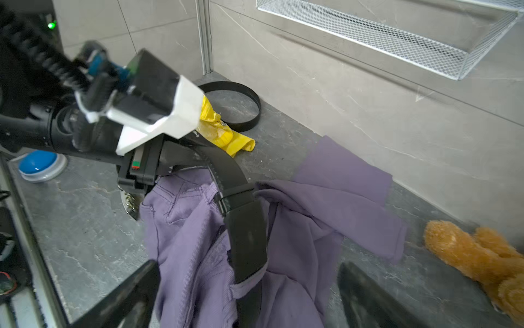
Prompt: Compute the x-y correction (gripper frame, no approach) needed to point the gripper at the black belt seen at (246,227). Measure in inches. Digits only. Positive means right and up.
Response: (-0.3, -1.0)

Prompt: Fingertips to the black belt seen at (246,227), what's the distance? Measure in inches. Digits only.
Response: 2.3

